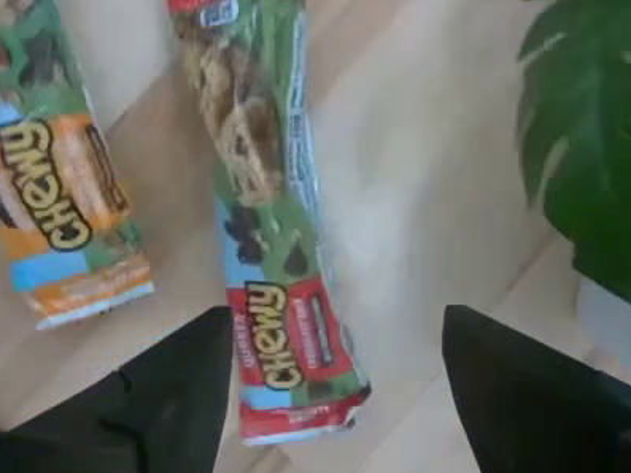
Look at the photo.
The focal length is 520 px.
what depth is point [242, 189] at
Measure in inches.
5.3 inches
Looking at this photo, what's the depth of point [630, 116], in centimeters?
10.7 centimeters
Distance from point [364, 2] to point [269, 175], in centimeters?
6.8 centimeters
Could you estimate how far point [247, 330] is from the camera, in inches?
5.7 inches
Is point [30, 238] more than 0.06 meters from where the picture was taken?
yes
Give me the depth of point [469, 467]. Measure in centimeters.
19.0 centimeters
